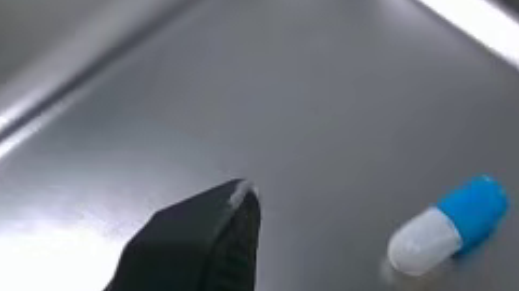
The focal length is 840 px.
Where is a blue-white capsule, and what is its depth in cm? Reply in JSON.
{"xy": [449, 227], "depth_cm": 12.4}
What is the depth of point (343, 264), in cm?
12.5
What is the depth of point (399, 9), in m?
0.152
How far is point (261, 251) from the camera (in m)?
0.126
